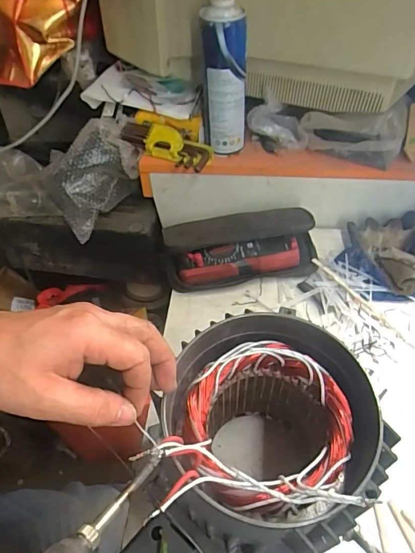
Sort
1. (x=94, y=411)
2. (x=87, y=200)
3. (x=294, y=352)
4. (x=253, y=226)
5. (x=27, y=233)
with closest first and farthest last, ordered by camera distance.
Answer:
(x=94, y=411), (x=294, y=352), (x=253, y=226), (x=87, y=200), (x=27, y=233)

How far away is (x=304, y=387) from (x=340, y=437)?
0.184 ft

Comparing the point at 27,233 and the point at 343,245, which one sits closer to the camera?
the point at 343,245

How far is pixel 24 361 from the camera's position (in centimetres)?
24.1

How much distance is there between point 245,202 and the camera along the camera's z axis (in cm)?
70.6

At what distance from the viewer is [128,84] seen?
27.30 inches

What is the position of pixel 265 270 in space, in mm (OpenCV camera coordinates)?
(87, -9, 606)

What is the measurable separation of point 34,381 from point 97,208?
0.53m

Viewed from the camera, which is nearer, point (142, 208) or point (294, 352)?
point (294, 352)

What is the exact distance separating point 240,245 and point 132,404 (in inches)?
14.97

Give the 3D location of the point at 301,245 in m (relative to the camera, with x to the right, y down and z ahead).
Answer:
(0.144, -0.046, 0.614)

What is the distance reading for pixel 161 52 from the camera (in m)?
0.78

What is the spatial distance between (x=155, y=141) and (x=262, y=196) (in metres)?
0.20

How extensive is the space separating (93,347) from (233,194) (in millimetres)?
490

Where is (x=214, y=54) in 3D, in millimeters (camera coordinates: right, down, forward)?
(9, -297, 547)

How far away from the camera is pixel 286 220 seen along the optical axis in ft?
2.05

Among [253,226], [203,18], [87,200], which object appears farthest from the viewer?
[87,200]

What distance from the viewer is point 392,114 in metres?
0.57

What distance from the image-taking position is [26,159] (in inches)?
31.88

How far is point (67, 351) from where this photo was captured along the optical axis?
24.6 cm

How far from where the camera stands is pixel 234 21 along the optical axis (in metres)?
0.53

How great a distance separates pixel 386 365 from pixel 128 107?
567mm

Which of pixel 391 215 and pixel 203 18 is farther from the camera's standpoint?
pixel 391 215
